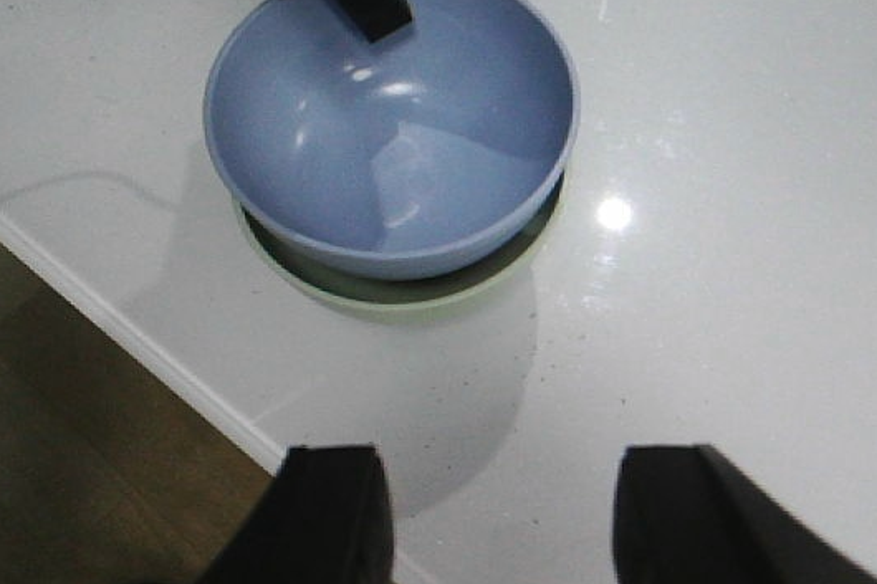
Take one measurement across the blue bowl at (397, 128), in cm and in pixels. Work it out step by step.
Physical size ≈ 13.6 cm
Edges: (222, 178), (569, 69)
Size in the image = √((569 − 222)² + (178 − 69)²) = 364 px
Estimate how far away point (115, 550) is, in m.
1.06
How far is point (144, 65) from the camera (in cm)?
42.3
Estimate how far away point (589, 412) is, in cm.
33.9
